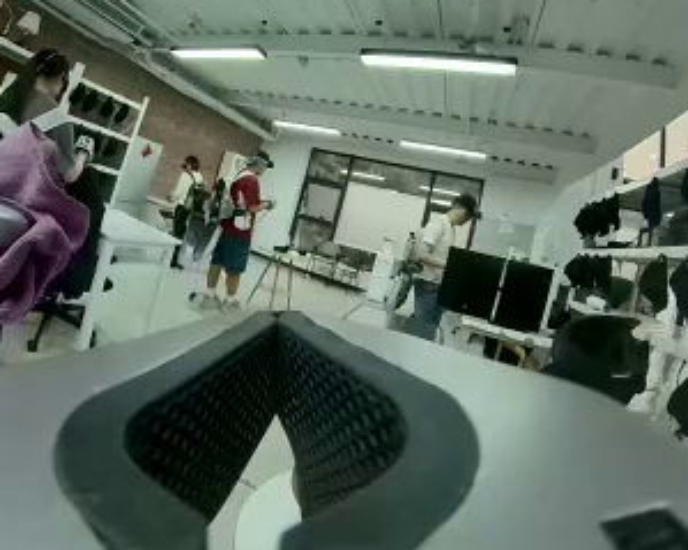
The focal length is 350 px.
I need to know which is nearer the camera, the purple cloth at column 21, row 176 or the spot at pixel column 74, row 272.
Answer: That's the purple cloth at column 21, row 176.
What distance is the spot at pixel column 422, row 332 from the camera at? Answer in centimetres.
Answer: Roughly 243.8 centimetres.
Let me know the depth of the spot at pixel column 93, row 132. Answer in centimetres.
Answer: The depth is 292.4 centimetres.
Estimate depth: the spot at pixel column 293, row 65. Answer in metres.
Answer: Roughly 3.561 metres from the viewpoint.
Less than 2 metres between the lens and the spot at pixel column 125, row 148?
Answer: no
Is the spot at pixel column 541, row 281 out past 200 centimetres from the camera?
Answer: yes
